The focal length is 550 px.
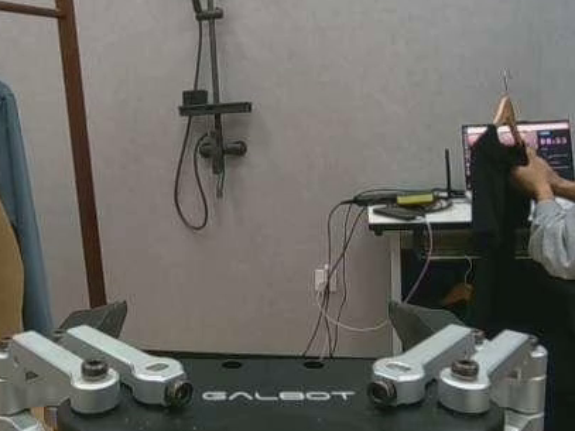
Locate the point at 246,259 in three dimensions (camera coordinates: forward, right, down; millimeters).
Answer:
(2332, -174, 181)

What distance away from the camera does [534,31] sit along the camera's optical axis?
2018 millimetres

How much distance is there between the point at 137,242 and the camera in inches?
93.78

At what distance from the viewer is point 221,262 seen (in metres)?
2.349

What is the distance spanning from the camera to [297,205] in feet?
7.407

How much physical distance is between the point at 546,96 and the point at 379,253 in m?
0.828

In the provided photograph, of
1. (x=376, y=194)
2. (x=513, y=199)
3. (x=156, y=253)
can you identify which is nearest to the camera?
(x=513, y=199)

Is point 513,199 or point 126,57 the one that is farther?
point 126,57

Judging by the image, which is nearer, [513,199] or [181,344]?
[513,199]

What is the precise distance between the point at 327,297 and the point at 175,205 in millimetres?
734

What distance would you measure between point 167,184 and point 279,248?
1.770ft

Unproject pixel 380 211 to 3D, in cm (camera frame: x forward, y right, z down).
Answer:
(180.2, 29.3, -1.6)

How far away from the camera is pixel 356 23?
2085mm

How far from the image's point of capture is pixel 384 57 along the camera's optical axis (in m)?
2.099

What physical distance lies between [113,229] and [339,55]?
3.953 ft

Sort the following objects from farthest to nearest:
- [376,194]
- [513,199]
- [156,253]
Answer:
[156,253] > [376,194] > [513,199]

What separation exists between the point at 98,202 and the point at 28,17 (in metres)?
0.843

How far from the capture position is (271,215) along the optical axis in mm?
2279

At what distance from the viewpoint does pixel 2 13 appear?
2217mm

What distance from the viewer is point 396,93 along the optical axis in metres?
2.121

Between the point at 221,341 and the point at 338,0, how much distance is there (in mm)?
1482

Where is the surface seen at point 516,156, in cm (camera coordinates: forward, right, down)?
(140.4, 55.5, -14.7)

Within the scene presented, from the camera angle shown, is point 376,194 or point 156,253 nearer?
point 376,194
